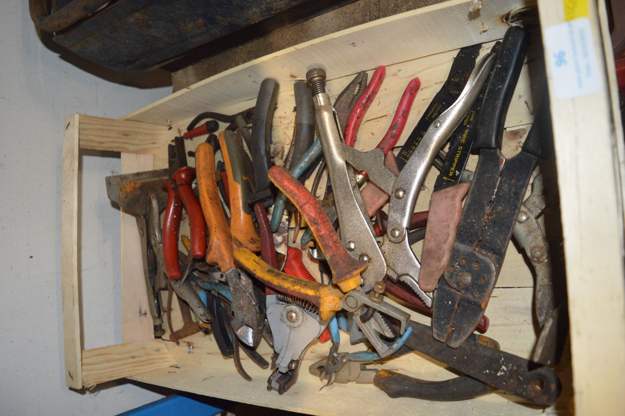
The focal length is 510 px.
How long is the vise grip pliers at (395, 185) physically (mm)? Approximately 202 mm.
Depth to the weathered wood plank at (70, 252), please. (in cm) Roughly 47.5 cm from the viewpoint.
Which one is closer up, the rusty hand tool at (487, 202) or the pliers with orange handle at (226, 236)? Closer: the rusty hand tool
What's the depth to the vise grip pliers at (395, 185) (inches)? About 15.4 in from the camera.
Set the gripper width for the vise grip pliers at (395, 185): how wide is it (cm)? 6.9 cm, roughly.
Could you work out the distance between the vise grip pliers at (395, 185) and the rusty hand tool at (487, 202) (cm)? Close to 6.9 cm.
